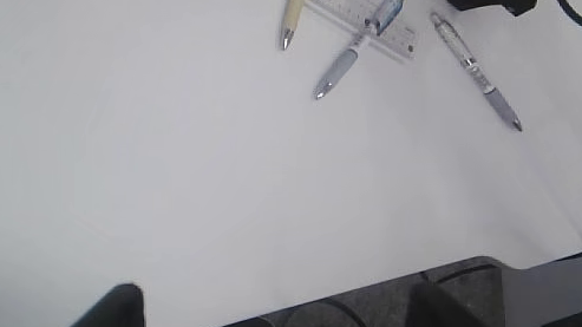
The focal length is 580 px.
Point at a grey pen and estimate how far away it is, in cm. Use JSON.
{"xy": [445, 28], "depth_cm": 56.0}
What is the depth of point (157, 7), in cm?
42.2
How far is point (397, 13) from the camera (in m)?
0.536
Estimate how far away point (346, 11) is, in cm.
50.6
